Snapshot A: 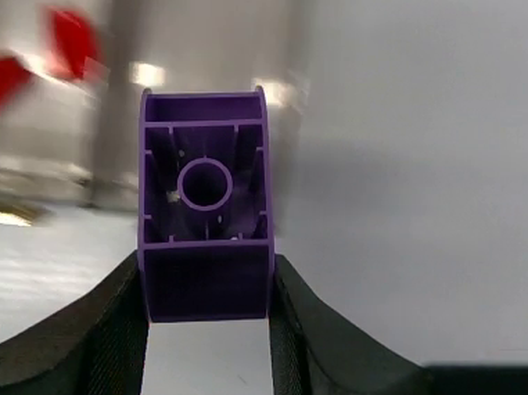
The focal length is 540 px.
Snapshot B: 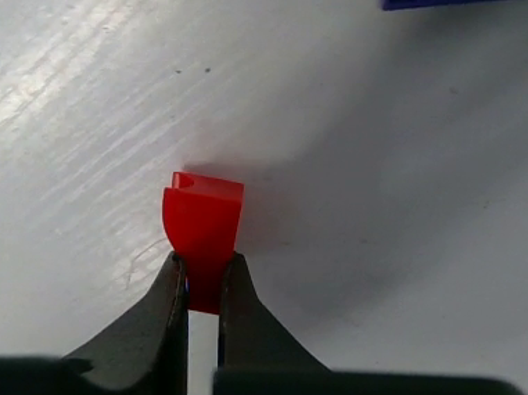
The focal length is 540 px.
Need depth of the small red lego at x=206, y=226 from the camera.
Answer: 13.3 cm
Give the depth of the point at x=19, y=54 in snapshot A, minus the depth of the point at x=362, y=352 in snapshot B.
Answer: 9.3 cm
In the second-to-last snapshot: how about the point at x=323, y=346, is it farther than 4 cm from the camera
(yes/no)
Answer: Yes
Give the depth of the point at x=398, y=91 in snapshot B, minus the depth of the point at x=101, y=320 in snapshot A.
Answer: 4.2 cm
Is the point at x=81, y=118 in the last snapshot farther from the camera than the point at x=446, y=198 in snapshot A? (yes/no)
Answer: No
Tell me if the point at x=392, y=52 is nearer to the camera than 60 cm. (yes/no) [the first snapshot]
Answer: Yes
